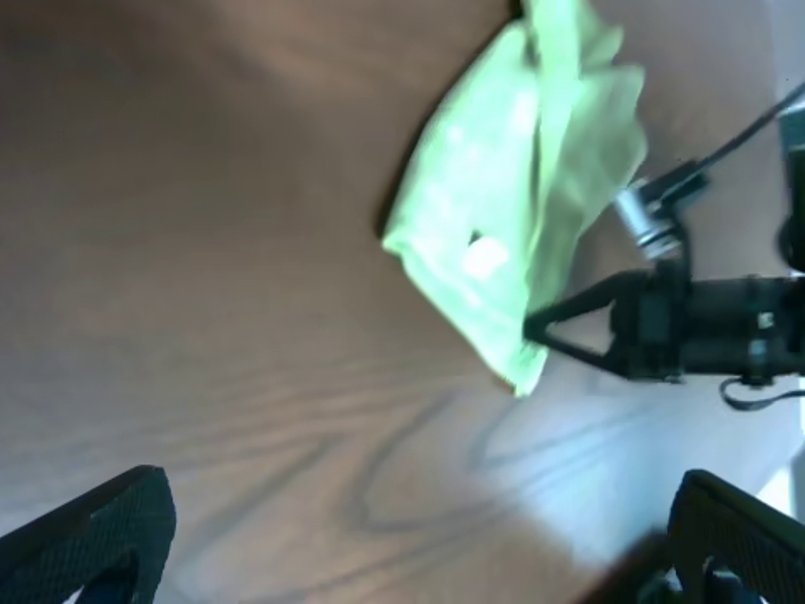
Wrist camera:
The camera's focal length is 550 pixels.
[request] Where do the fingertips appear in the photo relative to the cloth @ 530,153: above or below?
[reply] The fingertips appear below the cloth @ 530,153 in the photo.
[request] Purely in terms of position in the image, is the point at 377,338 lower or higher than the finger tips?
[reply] The point at 377,338 is higher in the image.
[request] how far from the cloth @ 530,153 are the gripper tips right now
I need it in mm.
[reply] That's about 328 millimetres.
